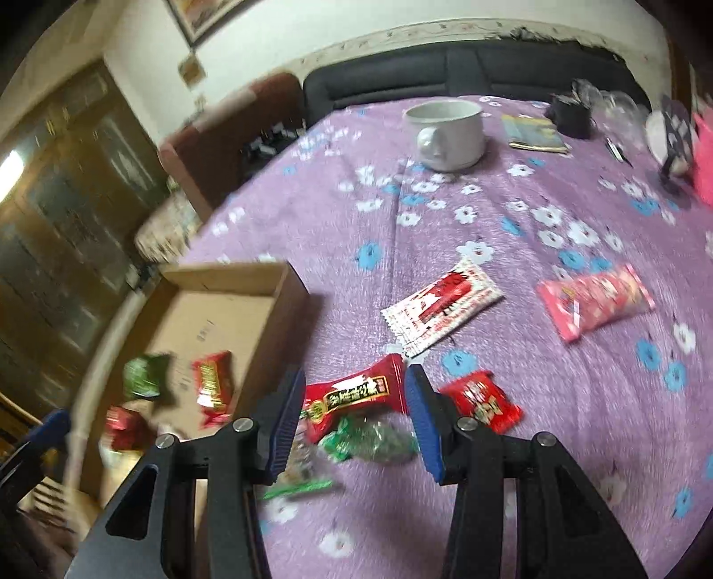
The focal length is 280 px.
Measured in 3D, the distance from the point at (216, 271) to the point at (241, 507) is 212 mm.
The nearer to the camera, of the point at (216, 271) and the point at (525, 288), is the point at (525, 288).
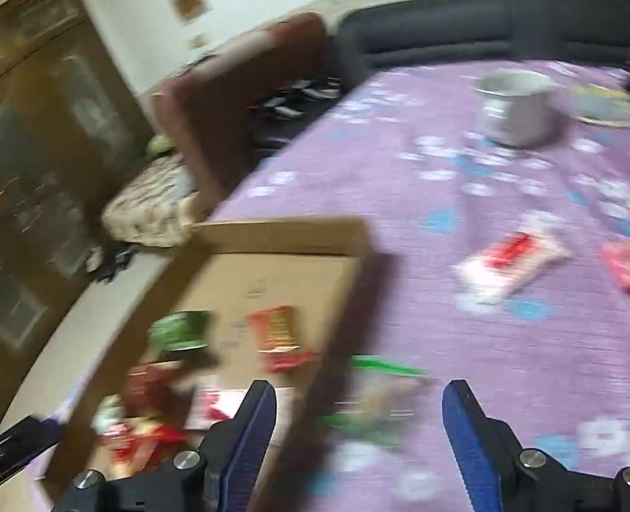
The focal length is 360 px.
Measured in 3D, the distance from the point at (140, 181) to the point at (303, 266) is 2594 mm.
The nearer to the camera, of the point at (144, 355) and the point at (519, 18), is the point at (144, 355).
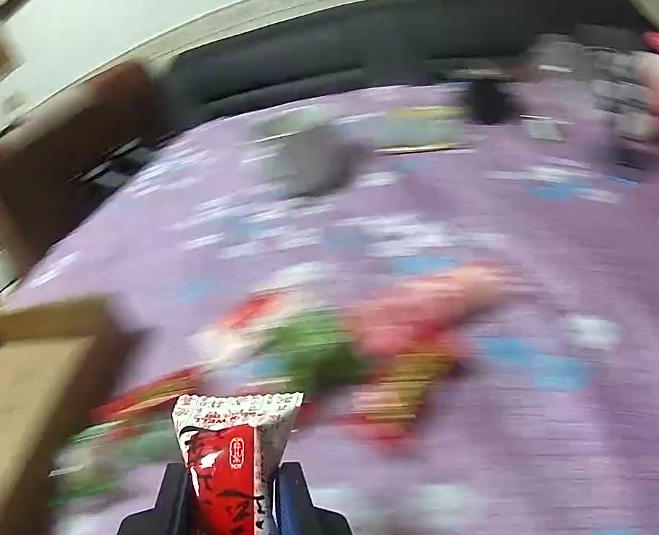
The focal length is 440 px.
Measured in 3D, the distance from the point at (75, 277) to the point at (267, 280) is 232 mm.
The nearer to the camera, of the point at (75, 277) and the point at (102, 373), is the point at (102, 373).
